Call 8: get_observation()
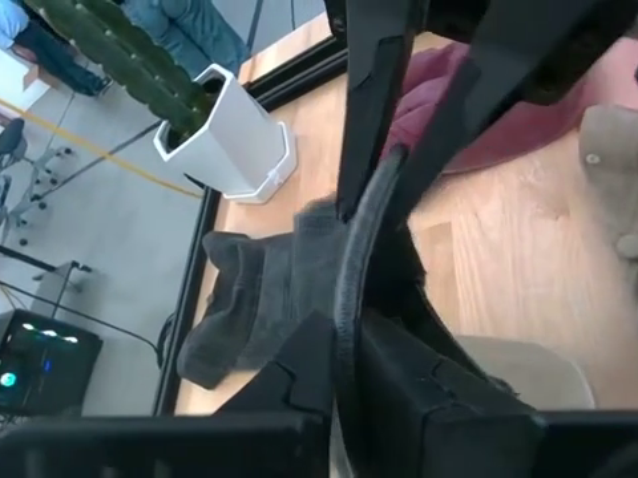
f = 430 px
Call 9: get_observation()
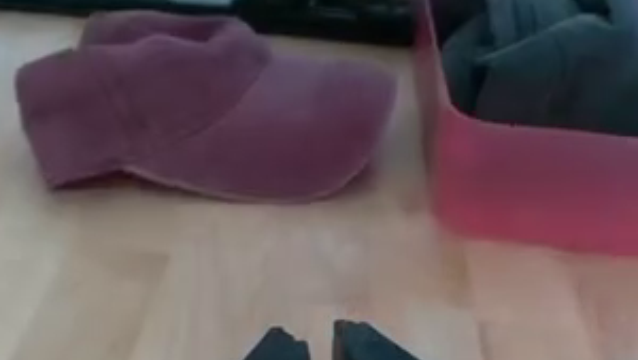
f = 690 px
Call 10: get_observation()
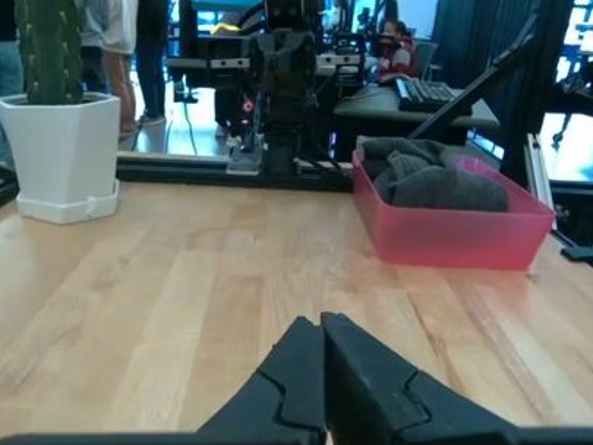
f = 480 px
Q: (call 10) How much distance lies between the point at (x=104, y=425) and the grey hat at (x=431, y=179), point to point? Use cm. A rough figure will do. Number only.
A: 42
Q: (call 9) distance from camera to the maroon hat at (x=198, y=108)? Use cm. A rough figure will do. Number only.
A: 36
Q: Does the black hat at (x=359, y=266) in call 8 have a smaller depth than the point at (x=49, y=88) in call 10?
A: yes
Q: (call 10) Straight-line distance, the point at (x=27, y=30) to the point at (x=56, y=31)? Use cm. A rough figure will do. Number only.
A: 3
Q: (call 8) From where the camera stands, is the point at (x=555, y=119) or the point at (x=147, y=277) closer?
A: point at (x=555, y=119)
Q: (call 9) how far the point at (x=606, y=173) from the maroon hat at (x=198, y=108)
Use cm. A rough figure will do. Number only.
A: 20
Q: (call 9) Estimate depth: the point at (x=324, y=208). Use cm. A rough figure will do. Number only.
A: 37
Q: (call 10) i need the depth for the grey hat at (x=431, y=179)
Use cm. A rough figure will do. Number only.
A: 55
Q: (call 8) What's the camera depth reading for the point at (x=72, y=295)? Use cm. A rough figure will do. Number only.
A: 309
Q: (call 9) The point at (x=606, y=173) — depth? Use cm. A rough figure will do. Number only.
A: 33
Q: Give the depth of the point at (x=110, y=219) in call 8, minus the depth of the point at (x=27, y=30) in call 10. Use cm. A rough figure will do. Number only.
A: 278
